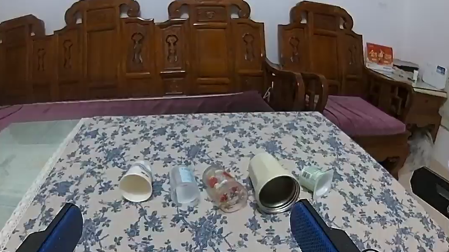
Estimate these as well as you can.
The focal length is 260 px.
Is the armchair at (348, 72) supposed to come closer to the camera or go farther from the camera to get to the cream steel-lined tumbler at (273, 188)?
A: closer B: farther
A: closer
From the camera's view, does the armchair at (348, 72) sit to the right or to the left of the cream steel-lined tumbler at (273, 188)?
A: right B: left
A: right
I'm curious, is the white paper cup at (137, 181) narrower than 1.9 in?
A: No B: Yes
A: No
